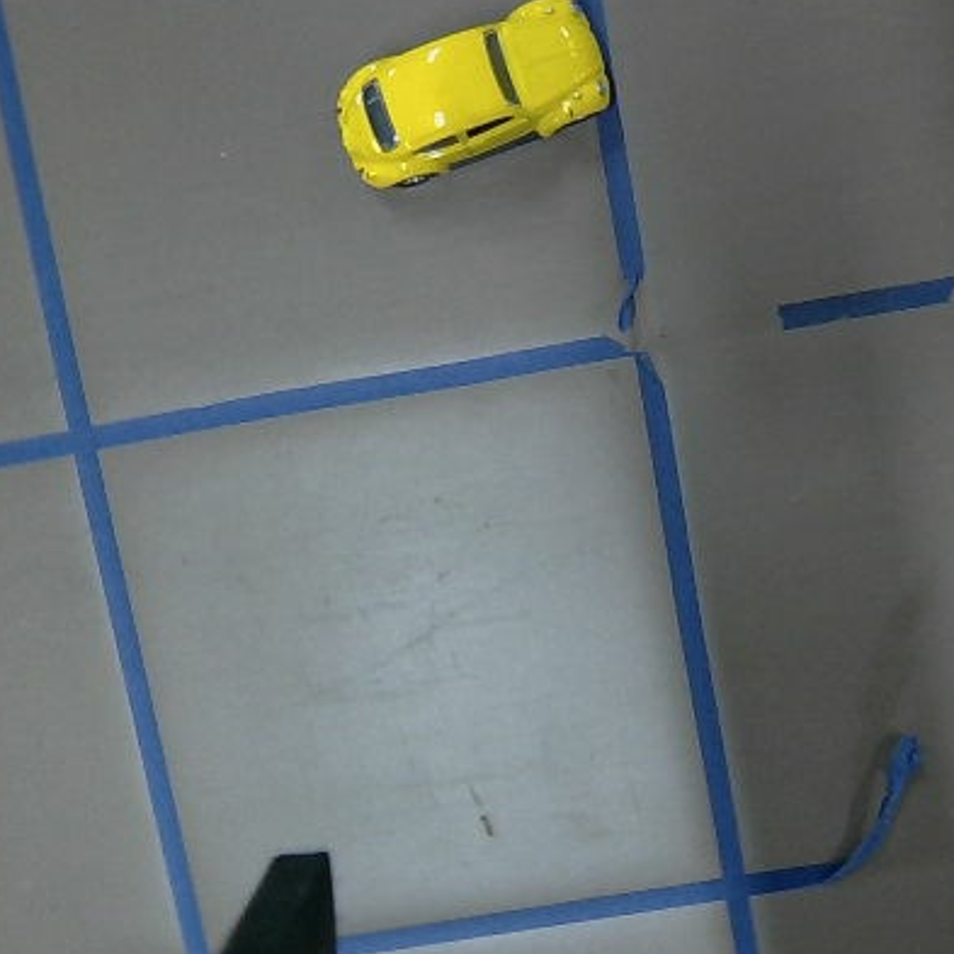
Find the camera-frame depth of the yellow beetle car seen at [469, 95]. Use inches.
16.7 in.
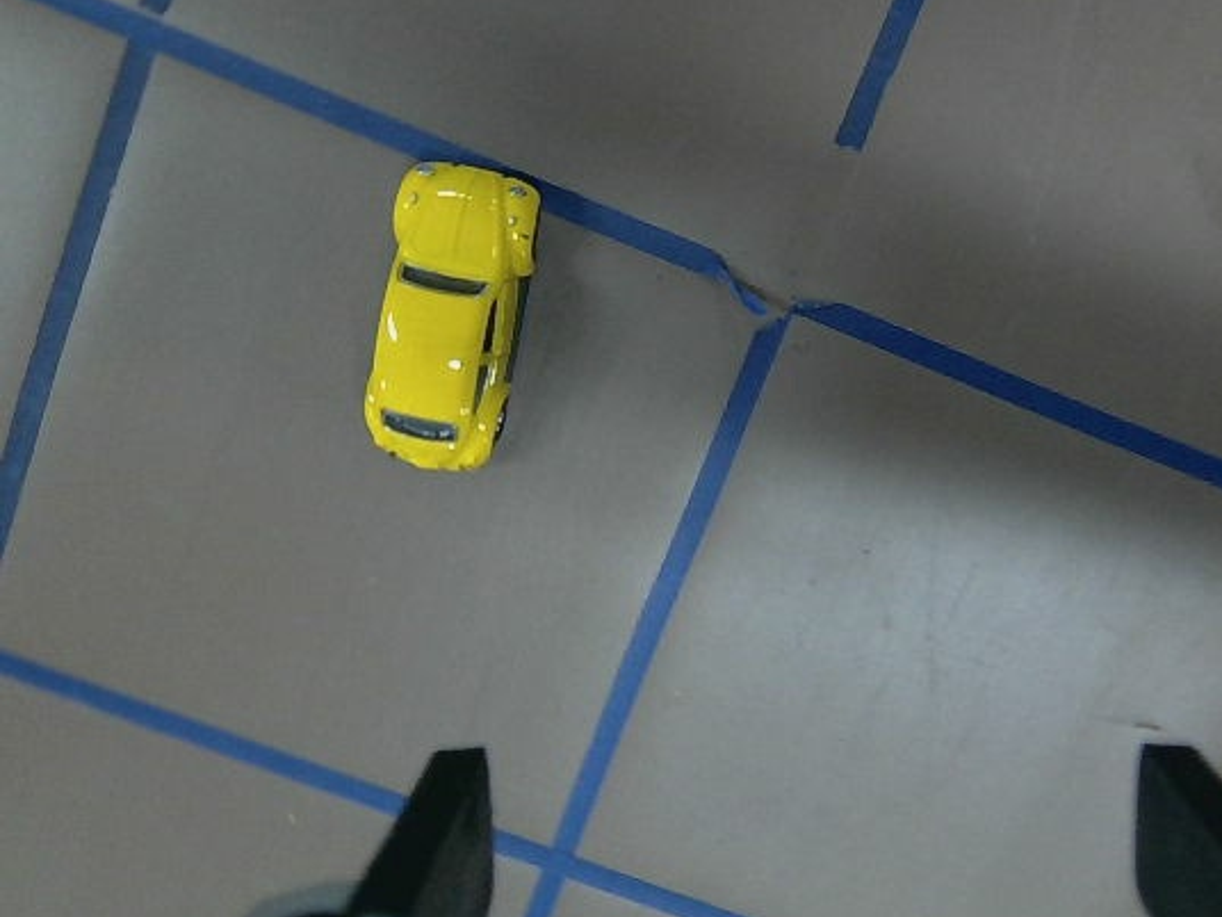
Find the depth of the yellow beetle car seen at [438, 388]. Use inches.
13.9 in.
